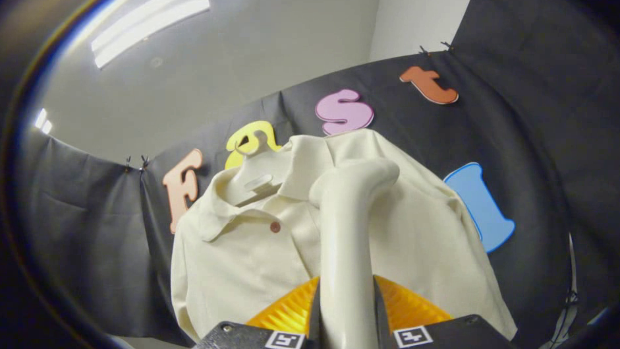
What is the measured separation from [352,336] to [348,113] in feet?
2.47

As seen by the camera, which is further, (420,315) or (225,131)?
(225,131)

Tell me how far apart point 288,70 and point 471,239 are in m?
2.27

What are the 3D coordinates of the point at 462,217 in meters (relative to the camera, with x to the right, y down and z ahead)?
(0.171, 0.055, 0.195)

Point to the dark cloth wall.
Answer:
(87,235)

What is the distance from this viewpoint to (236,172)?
33.2 cm

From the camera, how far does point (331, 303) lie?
9.3 centimetres

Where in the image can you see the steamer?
(348,247)

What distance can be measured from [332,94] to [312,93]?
88 mm

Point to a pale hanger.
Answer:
(256, 179)

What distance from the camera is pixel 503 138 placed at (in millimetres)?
492

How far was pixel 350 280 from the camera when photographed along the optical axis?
0.10 m

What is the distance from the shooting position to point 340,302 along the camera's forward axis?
3.61 inches

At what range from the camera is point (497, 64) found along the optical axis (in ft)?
1.75

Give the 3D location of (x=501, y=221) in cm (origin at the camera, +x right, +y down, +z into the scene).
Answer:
(52.9, 14.8, 41.4)

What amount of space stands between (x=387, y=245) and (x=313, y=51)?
7.330 ft

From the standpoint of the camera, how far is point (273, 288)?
0.689 feet

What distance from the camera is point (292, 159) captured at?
11.08 inches

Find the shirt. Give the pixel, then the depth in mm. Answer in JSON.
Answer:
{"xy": [239, 255], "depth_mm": 242}

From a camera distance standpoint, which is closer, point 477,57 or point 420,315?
point 420,315

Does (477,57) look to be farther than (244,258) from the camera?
Yes

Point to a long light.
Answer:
(151, 20)
